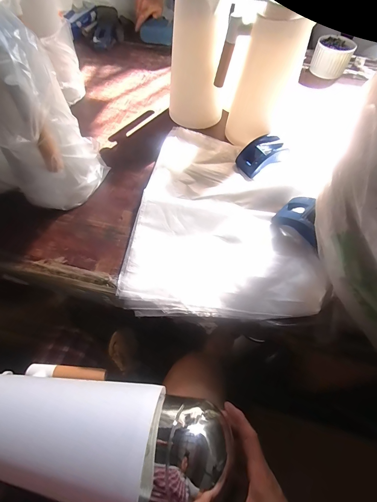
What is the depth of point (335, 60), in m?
0.750
